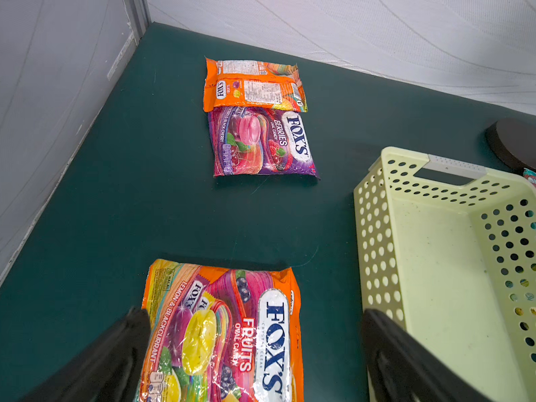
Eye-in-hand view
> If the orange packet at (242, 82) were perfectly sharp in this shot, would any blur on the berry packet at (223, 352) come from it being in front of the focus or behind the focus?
in front of the focus
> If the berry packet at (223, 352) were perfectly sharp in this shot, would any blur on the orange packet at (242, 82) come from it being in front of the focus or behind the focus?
behind the focus
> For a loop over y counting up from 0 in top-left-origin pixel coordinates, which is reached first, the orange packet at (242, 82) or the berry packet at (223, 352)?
the orange packet
